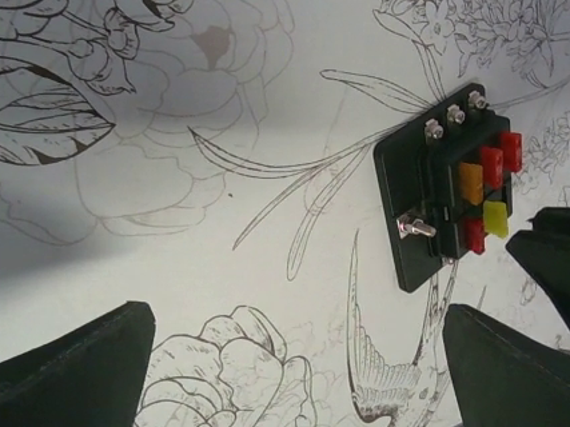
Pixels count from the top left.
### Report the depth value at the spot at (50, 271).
159 millimetres from the camera.

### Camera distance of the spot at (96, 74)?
It's about 152 millimetres away.

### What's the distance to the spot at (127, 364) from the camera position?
About 131 millimetres.

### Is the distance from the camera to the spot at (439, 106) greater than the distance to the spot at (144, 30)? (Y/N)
Y

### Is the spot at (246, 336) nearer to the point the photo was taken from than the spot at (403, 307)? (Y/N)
Y

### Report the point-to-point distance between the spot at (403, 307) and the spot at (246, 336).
That's roughly 99 millimetres.

